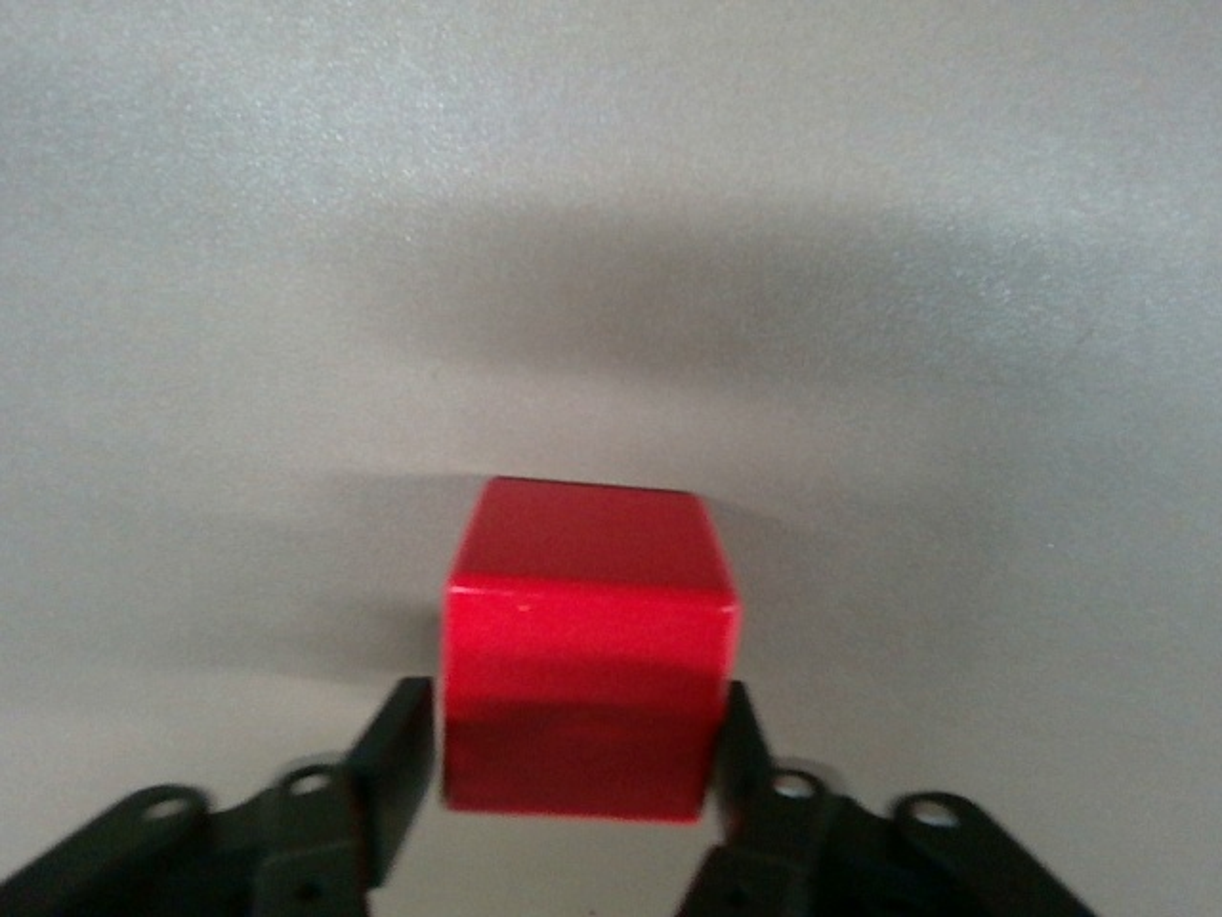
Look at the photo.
Prompt: Does the width of the red block exceed 70 mm? (Y/N)
Response: N

